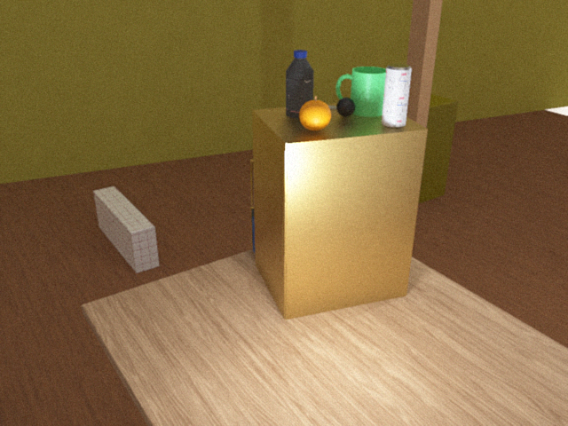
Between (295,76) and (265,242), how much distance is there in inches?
16.54

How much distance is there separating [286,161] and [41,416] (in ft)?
4.997

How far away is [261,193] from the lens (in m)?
1.385

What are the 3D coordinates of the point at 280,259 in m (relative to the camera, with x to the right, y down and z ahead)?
(-0.009, 0.109, 1.300)

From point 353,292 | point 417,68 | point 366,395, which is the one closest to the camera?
point 366,395

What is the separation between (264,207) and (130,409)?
3.771 feet

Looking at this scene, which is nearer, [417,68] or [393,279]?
[393,279]

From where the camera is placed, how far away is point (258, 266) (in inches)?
59.84

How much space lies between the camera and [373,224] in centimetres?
129.6

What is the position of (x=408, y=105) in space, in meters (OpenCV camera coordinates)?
(0.608, -0.526, 2.703)

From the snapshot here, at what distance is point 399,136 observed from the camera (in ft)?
3.983

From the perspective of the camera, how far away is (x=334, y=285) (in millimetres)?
1337

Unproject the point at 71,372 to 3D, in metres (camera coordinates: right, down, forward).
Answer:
(-0.862, 0.646, 2.247)

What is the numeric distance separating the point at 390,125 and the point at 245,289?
0.565 meters

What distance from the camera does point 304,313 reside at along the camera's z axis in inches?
52.99

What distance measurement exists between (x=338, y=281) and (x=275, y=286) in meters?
0.158

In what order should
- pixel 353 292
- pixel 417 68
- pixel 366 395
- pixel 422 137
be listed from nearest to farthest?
pixel 366 395
pixel 422 137
pixel 353 292
pixel 417 68

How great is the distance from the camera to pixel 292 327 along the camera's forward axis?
1311 mm

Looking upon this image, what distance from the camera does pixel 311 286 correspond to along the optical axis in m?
1.316

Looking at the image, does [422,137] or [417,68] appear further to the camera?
[417,68]

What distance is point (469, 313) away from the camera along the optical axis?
136.3 centimetres

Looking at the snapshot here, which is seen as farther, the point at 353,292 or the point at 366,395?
the point at 353,292

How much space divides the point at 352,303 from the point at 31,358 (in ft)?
5.230
